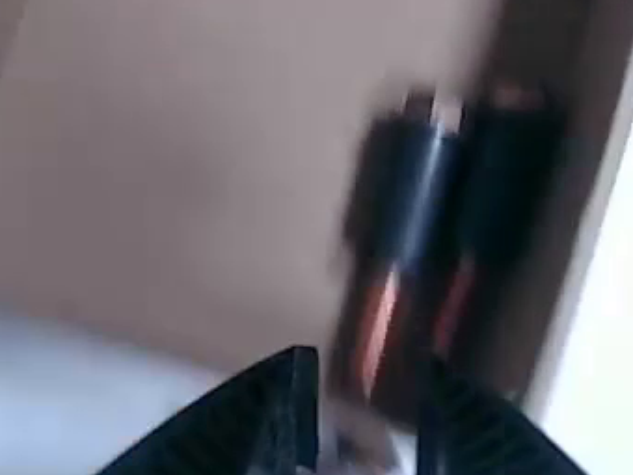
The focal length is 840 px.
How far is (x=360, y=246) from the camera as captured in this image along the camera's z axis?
21.7cm

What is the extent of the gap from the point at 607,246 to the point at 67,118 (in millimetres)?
145

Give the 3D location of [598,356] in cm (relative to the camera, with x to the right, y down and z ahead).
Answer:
(7.3, 3.1, 21.3)

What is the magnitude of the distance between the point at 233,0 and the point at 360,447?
0.399 feet

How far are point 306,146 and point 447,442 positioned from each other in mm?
124

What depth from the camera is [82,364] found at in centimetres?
21.8

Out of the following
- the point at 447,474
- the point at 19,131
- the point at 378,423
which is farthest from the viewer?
the point at 19,131

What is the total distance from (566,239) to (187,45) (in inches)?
4.52

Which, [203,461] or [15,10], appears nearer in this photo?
[203,461]

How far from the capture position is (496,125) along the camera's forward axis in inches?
7.93

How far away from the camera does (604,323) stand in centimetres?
21.4

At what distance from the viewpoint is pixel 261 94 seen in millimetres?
224

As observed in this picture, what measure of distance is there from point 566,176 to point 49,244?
0.130m

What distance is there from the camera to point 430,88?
223mm

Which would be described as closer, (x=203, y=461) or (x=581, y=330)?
(x=203, y=461)

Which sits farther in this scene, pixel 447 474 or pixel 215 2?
pixel 215 2

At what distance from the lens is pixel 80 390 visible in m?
0.217

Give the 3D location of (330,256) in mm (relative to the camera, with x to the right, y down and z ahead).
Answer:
(4, 5, 217)

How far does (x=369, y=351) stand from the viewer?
0.206 meters

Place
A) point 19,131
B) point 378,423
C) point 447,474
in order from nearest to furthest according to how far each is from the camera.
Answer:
point 447,474 → point 378,423 → point 19,131

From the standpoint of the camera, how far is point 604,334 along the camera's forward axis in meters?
0.214

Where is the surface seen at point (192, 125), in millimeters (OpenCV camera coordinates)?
(-32, -29, 224)

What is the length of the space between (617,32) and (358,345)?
0.313ft
